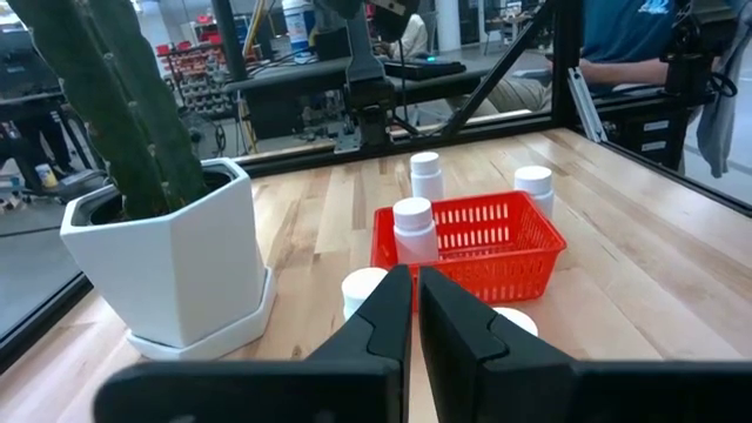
### From the camera's perspective, does the red basket at pixel 491,241 sit right or left of the hand?
right

### If the gripper moves 0.5 metres forward, will its fingertips overshoot the cap at pixel 531,175?
yep

### Camera directions only: what left/right, up/down and forward/back move takes the cap at pixel 531,175 to the red basket at pixel 491,241? Round it.
left 0.04 metres / down 0.07 metres / forward 0.02 metres

